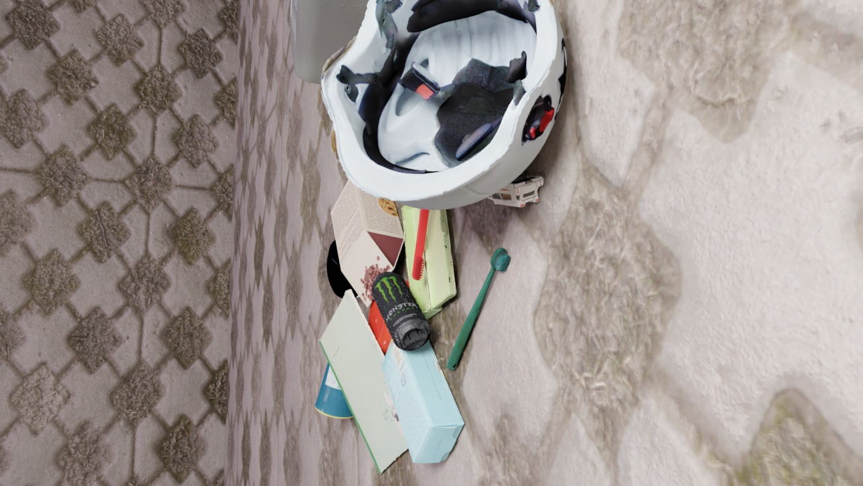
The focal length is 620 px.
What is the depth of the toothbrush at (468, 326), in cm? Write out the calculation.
Edge pixels: (505, 249), (453, 370)
Physical size across the line of sight ≈ 16.0 cm
Size in pixels = √((505 - 453)² + (370 - 249)²) = 132 px
Distance from the camera = focal length · physical size / size in pixels = 620 · 16.0 / 132 = 75.2 cm
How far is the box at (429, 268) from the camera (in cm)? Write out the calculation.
Edge pixels: (415, 207), (429, 318)
Physical size across the line of sight ≈ 15.7 cm
Size in pixels = √((429 - 415)² + (318 - 207)²) = 112 px
Distance from the camera = focal length · physical size / size in pixels = 620 · 15.7 / 112 = 86.9 cm
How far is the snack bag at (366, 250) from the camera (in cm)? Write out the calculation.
Edge pixels: (365, 193), (365, 305)
Physical size across the line of sight ≈ 18.2 cm
Size in pixels = 305 - 193 = 112 px
Distance from the camera = focal length · physical size / size in pixels = 620 · 18.2 / 112 = 100.8 cm
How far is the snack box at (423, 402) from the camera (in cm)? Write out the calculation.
Edge pixels: (392, 342), (435, 463)
Physical size across the line of sight ≈ 17.4 cm
Size in pixels = √((435 - 392)² + (463 - 342)²) = 128 px
Distance from the camera = focal length · physical size / size in pixels = 620 · 17.4 / 128 = 84.3 cm
